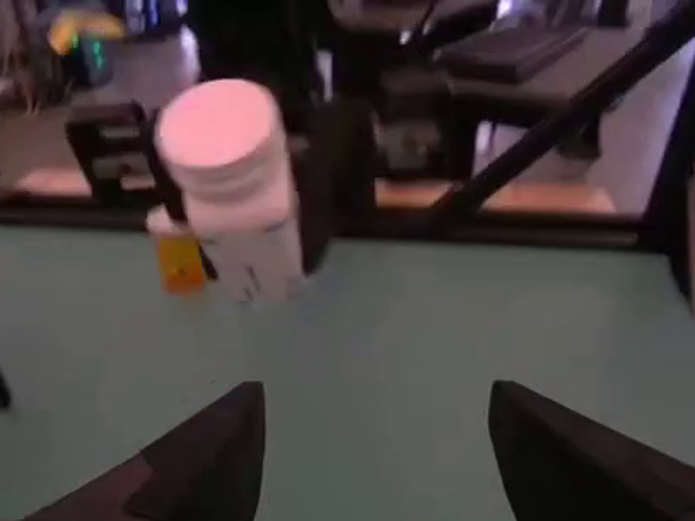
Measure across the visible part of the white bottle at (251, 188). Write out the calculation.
Real size ~ 3.9 cm
Endpoints: (185, 204), (293, 179)
Apparent size = sqrt((293 - 185)**2 + (204 - 179)**2) = 111 px
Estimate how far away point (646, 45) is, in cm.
43.6
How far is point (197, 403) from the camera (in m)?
0.377
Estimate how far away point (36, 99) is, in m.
4.006
